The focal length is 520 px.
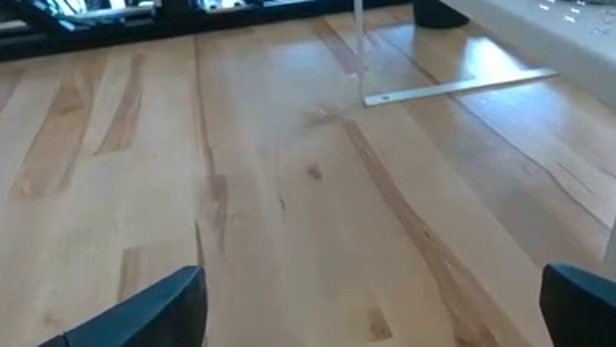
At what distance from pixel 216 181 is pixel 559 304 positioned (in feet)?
0.948

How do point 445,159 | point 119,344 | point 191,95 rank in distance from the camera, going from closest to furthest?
point 119,344
point 445,159
point 191,95

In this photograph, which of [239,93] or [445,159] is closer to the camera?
[445,159]

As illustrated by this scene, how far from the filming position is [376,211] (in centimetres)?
31.8

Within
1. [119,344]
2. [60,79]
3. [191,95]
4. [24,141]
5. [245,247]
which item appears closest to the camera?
[119,344]

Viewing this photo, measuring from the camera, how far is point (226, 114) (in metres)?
0.451

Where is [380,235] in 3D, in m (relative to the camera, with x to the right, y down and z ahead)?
(0.042, 0.036, 0.299)

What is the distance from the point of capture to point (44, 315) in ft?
0.885

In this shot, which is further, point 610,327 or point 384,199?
point 384,199

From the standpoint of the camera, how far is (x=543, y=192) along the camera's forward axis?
31.9 cm

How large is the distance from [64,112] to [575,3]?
0.431m

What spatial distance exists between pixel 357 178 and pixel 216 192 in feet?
0.309

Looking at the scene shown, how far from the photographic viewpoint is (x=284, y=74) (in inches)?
20.38

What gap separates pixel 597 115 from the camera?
39.5 cm

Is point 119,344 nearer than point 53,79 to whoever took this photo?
Yes

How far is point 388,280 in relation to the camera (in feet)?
0.879

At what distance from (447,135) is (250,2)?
0.373 meters

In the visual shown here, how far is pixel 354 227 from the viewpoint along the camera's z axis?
308 mm

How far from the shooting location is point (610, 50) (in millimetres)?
153

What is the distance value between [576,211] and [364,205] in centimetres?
12.7

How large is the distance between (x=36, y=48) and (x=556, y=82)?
21.91 inches

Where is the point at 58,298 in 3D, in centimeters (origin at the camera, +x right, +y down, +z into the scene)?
(-13.2, 6.6, 27.9)

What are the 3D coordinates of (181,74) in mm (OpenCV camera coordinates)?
(-125, -98, 539)
